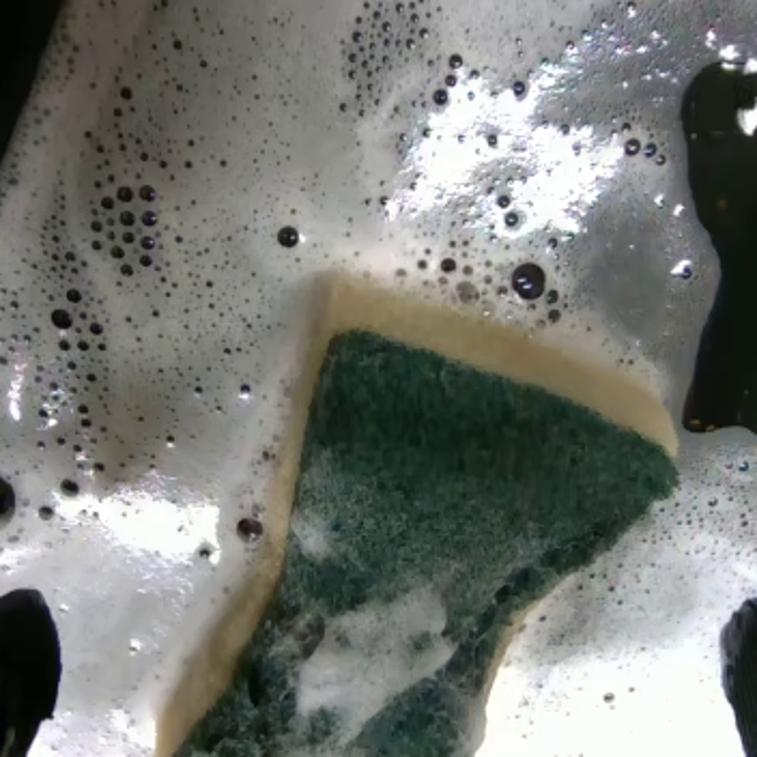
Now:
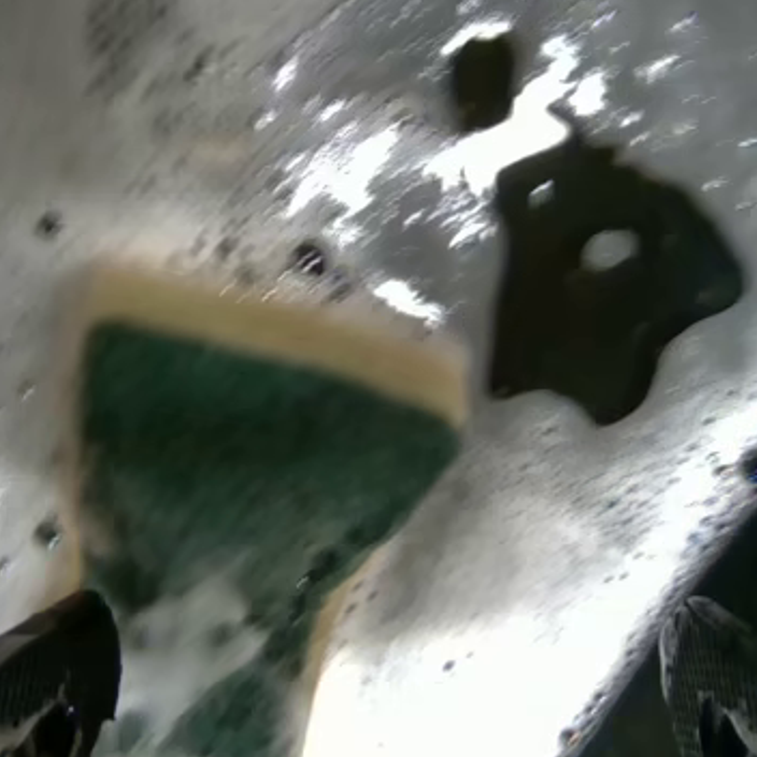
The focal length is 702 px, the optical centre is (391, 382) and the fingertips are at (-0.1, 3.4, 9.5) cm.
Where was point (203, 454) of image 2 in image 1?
[427, 466]
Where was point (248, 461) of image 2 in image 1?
[470, 476]
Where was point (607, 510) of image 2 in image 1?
out of view
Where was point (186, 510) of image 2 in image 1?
[403, 518]
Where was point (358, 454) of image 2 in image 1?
[574, 478]
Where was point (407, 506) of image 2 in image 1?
[611, 533]
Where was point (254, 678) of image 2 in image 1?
[437, 689]
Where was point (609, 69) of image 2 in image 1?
out of view
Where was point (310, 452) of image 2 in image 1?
[527, 472]
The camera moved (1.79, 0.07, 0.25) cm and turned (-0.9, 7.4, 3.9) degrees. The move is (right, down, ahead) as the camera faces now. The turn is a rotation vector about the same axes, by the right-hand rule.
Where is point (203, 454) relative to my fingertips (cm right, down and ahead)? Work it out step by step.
In image 1: (427, 466)
Lens distortion: small
With the camera's turn undone = (427, 466) rotated by (0.9, -7.4, -3.9) degrees = (342, 455)
Shift in x = 342 - 203 = 139 px
Pixels from centre = 342 - 391 = -49 px
Depth = (focal length * move right - pixels from centre * move ahead) / shift = (702 * 1.79 - (-49) * 0.25) / 139 = (1256.58 - (-12.25)) / 139 = 1268.83 / 139 = 9.1 cm
Right of the camera = (x - centre x) * depth / focal length = (203 - 391) * 9.1 / 702 = -2.4 cm
Down from the camera = (y - centre y) * depth / focal length = (454 - 382) * 9.1 / 702 = 0.9 cm
From the fingertips = (right, down, depth) - fingertips = (-2.4, 0.9, 9.1) - (-0.1, 3.4, 9.5) = (-2.3, -2.5, -0.4) cm
Would the fingertips close on that exact spot? no
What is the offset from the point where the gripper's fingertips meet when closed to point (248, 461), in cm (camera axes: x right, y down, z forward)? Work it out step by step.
In image 1: (470, 476)
Lens distortion: small
With the camera's turn undone = (470, 476) rotated by (0.9, -7.4, -3.9) degrees = (385, 462)
Shift in x = 385 - 248 = 137 px
Pixels from centre = 385 - 391 = -6 px
Depth = (focal length * move right - pixels from centre * move ahead) / shift = (702 * 1.79 - (-6) * 0.25) / 137 = (1256.58 - (-1.5)) / 137 = 1258.08 / 137 = 9.2 cm
Right of the camera = (x - centre x) * depth / focal length = (248 - 391) * 9.2 / 702 = -1.9 cm
Down from the camera = (y - centre y) * depth / focal length = (461 - 382) * 9.2 / 702 = 1.0 cm
From the fingertips = (right, down, depth) - fingertips = (-1.9, 1.0, 9.2) - (-0.1, 3.4, 9.5) = (-1.8, -2.4, -0.3) cm
Would the fingertips close on that exact spot? no
